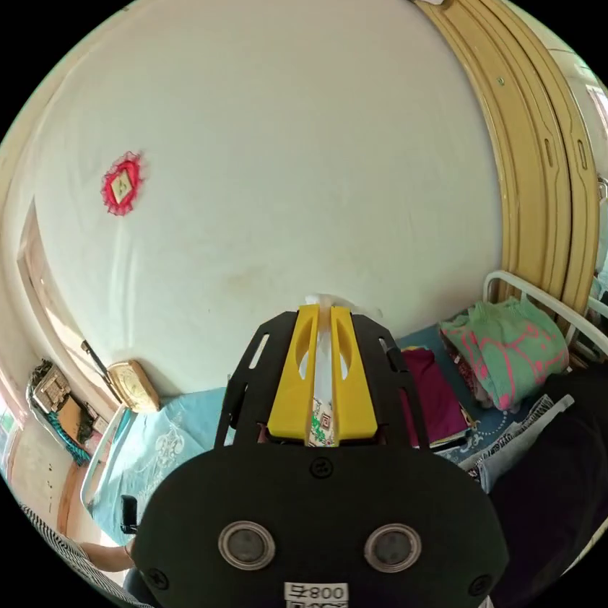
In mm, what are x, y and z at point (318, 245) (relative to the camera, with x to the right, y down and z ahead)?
(50, -216, 726)

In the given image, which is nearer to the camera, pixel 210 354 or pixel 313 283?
pixel 313 283

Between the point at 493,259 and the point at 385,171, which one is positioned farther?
the point at 493,259

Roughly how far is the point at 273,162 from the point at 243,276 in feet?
1.43

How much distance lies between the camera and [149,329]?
0.89 meters

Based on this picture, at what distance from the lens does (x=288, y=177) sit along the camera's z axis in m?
0.61

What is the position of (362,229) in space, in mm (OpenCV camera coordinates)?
(212, -276, 698)

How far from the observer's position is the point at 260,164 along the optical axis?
0.59 meters

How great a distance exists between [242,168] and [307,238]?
344mm

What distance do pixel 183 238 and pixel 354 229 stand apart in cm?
66.0

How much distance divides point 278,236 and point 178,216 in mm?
405

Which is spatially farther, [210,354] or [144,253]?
[210,354]

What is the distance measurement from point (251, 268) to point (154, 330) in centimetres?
66.3

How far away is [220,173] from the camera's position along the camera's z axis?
594mm

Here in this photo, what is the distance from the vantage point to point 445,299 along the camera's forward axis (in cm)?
81.8

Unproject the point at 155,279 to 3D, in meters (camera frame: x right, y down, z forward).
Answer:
(-0.669, -0.115, 0.768)

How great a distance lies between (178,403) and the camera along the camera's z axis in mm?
1072

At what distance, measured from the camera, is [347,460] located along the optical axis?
1.73 inches

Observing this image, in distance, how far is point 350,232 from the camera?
70.2 cm

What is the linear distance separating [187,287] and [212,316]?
0.563 feet

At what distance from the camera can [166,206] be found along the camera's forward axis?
632 millimetres
